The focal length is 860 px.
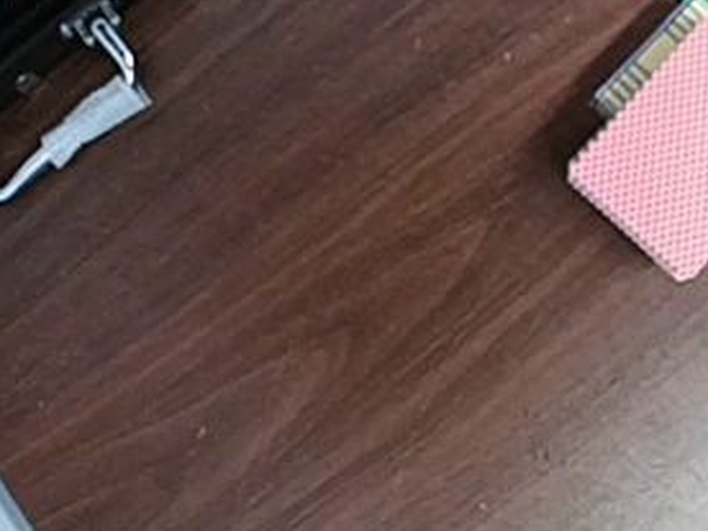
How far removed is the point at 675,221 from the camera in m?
0.31

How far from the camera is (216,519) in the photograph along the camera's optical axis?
0.37m

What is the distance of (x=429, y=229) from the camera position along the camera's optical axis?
0.36 metres

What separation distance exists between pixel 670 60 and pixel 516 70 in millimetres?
70

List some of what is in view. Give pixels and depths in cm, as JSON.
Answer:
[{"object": "table", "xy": [347, 365], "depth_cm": 36.2}]

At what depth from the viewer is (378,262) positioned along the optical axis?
1.190ft

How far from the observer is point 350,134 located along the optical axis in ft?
1.21

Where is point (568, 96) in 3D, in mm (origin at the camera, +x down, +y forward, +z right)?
(-72, 354, 91)

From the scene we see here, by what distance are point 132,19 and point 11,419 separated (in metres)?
0.20

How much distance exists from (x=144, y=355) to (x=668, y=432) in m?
0.23

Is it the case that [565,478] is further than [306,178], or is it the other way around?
[306,178]

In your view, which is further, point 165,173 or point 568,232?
point 165,173

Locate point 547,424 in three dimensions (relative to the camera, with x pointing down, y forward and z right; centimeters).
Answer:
(6.7, 34.8, 7.9)

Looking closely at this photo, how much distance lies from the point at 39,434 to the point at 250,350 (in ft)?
0.37

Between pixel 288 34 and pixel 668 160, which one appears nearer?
pixel 668 160

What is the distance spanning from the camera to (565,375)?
34.8 cm

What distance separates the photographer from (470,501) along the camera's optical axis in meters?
0.35

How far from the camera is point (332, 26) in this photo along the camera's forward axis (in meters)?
0.37
